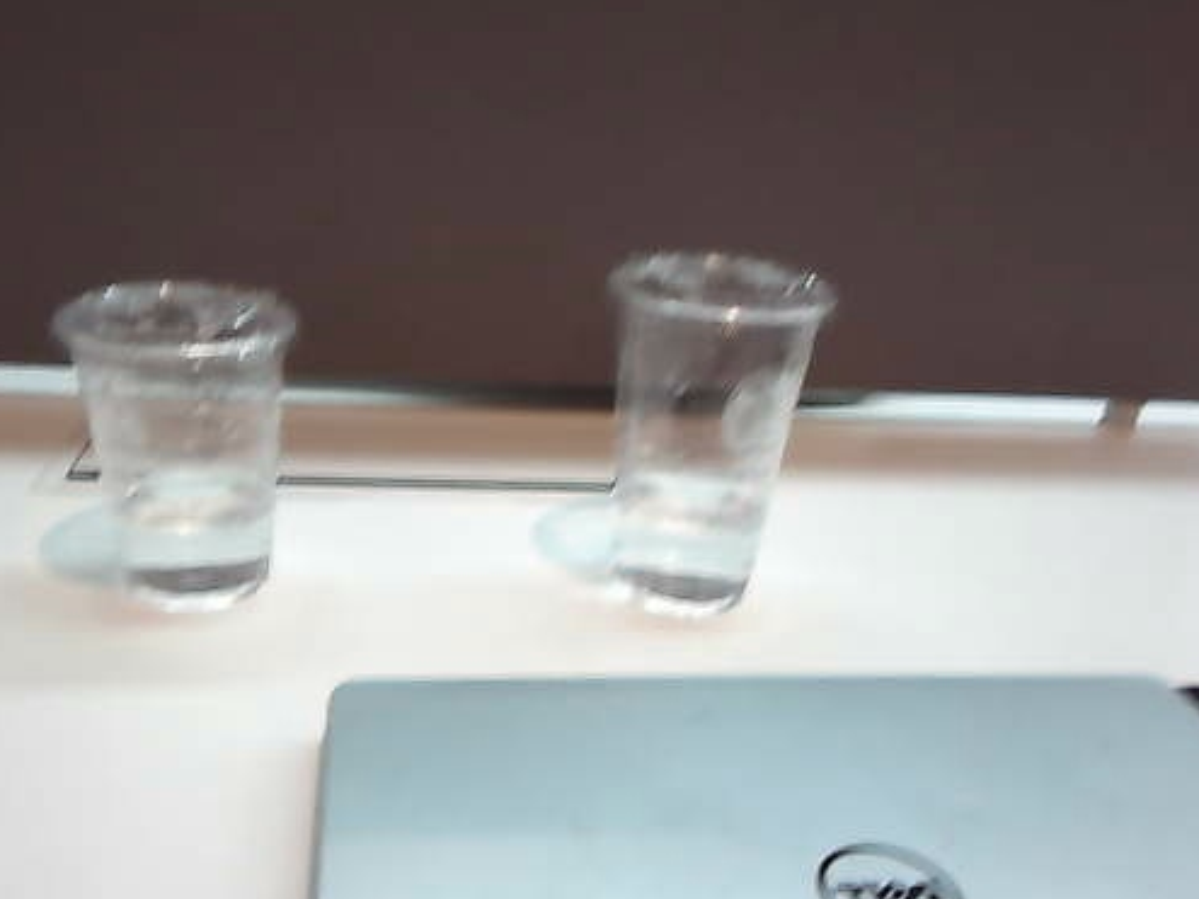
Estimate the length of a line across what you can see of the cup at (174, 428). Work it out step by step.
Actual size: about 14.2 cm
Edges: (174, 282), (174, 609)
Size in pixels = 609 - 282 = 327 px
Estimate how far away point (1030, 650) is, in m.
0.491
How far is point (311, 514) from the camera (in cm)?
57.5
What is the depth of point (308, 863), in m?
0.344
